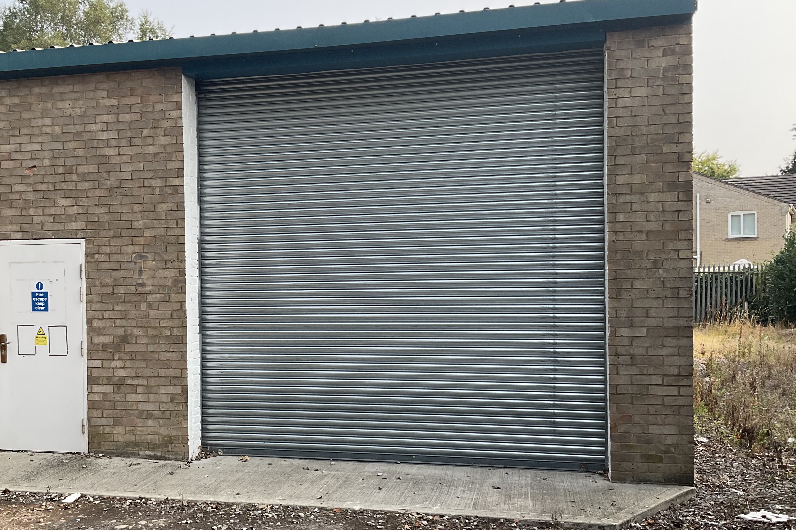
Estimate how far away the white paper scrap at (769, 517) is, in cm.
607.6
